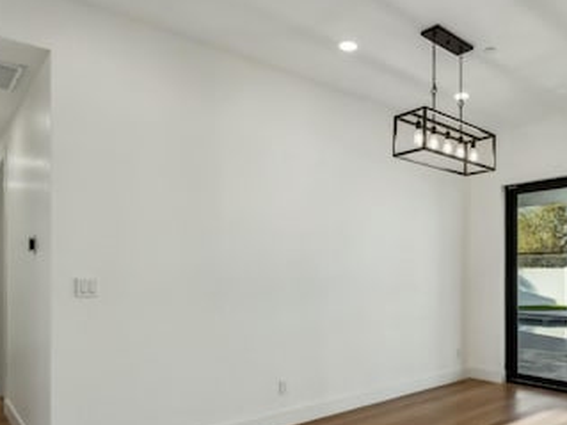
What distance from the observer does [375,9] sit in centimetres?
332

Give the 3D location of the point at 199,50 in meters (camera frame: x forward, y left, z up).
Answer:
(3.97, 0.58, 1.20)

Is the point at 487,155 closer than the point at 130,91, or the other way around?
the point at 130,91

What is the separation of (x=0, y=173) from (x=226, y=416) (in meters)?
3.98

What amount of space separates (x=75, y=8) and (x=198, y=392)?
273cm

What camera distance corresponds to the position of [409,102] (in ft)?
16.3

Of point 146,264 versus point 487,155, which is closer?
point 146,264

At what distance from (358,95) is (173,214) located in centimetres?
225

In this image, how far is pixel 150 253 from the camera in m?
3.58

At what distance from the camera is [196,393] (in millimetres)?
3615

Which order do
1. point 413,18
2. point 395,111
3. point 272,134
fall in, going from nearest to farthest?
point 413,18 → point 272,134 → point 395,111

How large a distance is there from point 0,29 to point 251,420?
312 cm

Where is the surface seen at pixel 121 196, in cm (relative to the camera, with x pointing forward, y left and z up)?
(352, 106, 8)

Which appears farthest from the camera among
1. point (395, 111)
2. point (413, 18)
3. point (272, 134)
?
point (395, 111)

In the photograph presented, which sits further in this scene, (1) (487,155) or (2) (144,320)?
(1) (487,155)

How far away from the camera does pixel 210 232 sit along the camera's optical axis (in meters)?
3.84

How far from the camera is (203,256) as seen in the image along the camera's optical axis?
3790 millimetres

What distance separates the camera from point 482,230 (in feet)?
18.7

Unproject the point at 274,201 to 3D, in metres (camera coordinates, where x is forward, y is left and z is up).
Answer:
(4.20, 0.04, 0.07)

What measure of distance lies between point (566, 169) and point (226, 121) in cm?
365

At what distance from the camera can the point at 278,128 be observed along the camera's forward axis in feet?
14.1

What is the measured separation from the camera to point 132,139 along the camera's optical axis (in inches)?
142

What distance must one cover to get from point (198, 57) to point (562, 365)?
5.07 metres
